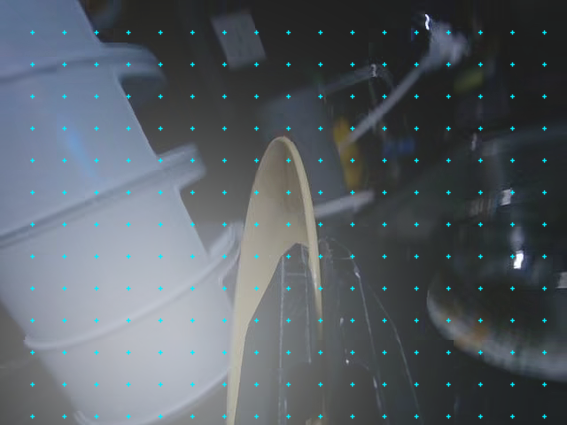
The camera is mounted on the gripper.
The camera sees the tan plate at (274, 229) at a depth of 217 millimeters.
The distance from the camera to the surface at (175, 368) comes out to 326 millimeters.
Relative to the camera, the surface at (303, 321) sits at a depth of 72 millimeters.
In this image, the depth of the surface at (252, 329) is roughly 73 millimeters.
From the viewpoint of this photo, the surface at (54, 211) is 272 millimeters away.
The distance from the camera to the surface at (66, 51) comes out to 282 millimeters.
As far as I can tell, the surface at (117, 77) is 308 millimeters from the camera.
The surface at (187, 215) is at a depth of 337 millimeters.
